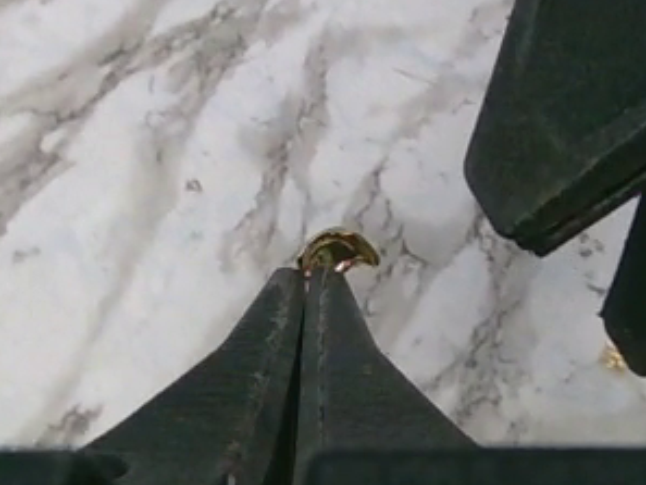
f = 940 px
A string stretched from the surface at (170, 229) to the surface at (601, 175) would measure 0.32 meters.
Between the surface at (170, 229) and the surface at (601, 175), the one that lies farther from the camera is the surface at (170, 229).
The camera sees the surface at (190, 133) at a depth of 0.43 meters.
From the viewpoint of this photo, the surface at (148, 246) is 0.41 meters away.
